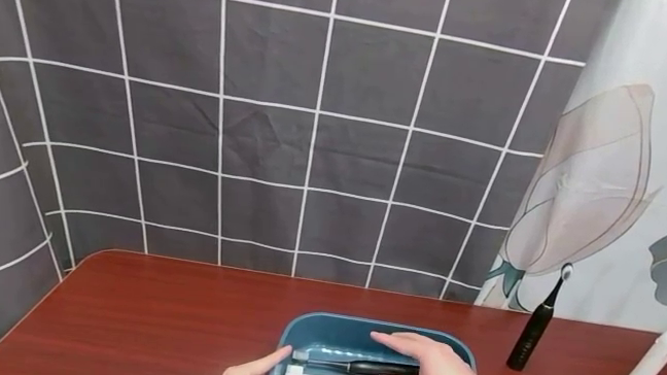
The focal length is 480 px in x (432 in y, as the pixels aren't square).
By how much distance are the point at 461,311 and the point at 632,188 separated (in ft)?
1.05

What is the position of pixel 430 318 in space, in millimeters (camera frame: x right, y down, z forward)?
(156, 234, 753)

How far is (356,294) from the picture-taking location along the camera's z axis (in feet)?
2.55

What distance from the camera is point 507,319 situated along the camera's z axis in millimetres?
750

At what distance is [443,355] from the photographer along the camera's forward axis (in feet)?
1.72

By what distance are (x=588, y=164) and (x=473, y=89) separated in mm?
185

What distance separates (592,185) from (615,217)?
7.5 centimetres

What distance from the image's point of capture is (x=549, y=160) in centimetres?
66.7

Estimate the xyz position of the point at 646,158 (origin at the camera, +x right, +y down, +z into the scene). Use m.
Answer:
(0.402, -0.041, 0.620)

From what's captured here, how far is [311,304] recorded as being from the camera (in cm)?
73.7

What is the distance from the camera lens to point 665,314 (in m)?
0.73

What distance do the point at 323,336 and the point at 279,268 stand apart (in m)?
0.18

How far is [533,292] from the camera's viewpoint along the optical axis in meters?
0.72

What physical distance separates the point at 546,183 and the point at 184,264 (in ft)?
1.87

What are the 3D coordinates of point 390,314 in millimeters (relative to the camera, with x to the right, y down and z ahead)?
(91, 226, 752)

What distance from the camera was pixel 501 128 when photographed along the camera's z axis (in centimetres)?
62.2

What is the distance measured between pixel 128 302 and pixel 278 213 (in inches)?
9.90

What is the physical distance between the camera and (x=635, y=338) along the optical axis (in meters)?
0.74
